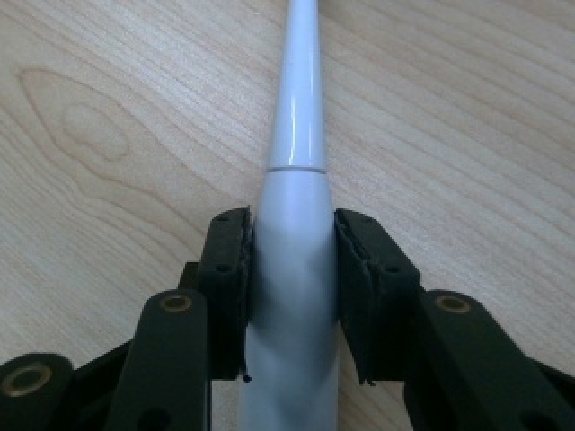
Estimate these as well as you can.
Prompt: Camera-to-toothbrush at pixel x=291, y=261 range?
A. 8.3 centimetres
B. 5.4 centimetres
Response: A

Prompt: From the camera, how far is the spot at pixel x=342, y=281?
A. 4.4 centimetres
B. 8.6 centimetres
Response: B

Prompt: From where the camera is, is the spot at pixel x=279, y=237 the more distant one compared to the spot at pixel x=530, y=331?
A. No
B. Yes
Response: A

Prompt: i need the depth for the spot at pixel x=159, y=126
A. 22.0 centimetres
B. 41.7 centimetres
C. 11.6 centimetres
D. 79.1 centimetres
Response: C

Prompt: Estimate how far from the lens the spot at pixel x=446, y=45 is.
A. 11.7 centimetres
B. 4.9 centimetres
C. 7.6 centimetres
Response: A

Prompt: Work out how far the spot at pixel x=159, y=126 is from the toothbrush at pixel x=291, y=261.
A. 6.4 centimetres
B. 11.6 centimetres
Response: A

